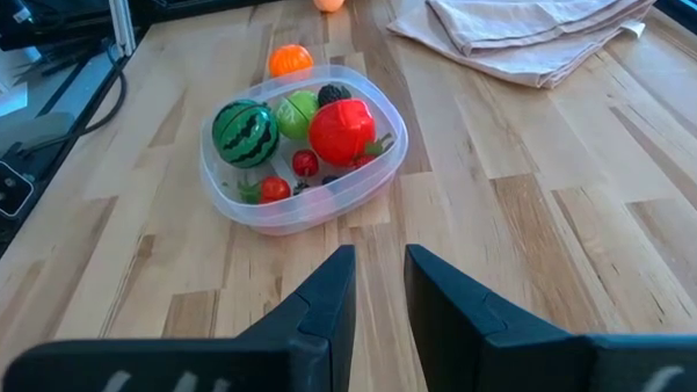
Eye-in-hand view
Checking: how far is pixel (x=184, y=82) from my camera right now? Roughly is fine. Use a full sentence. -> The depth of pixel (x=184, y=82) is 495 millimeters.
Kindly provide the distance between pixel (x=528, y=321) and pixel (x=33, y=236). Roughly is fine. Use a full sentence. -> The 3D distance between pixel (x=528, y=321) and pixel (x=33, y=236) comes to 428 millimeters.
What's the z-distance of pixel (x=33, y=236) from the camera? Roughly is fine. Use a full sentence. -> Pixel (x=33, y=236) has a depth from the camera of 345 millimeters.
Which sits closer to the camera, pixel (x=588, y=271) or pixel (x=489, y=56), in this frame? Use a full sentence. -> Weighing pixel (x=588, y=271) against pixel (x=489, y=56) for camera distance, the nearer is pixel (x=588, y=271).
